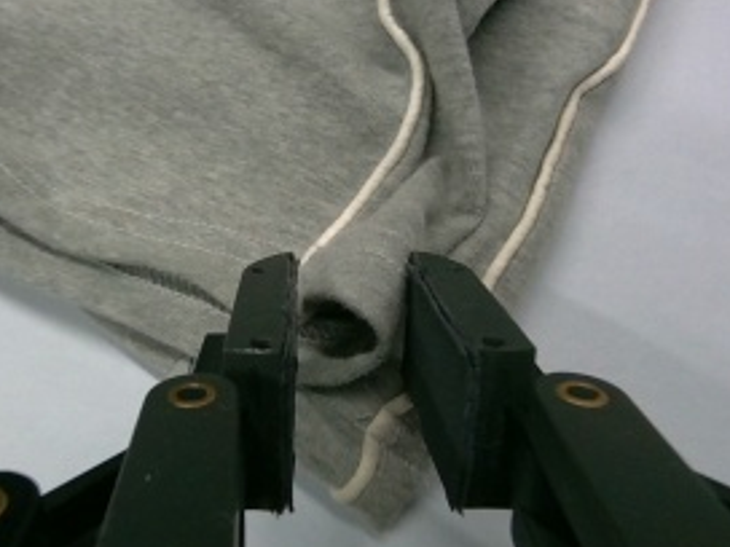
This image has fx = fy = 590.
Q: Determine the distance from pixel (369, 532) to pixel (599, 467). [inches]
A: Straight line: 2.3 in.
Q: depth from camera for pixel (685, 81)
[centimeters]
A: The depth is 15.5 cm.
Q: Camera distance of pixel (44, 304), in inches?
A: Somewhere near 5.1 in.
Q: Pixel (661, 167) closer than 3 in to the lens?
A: no
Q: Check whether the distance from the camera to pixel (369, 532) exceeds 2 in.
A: yes
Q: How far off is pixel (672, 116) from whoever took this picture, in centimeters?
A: It's 15.0 cm away.
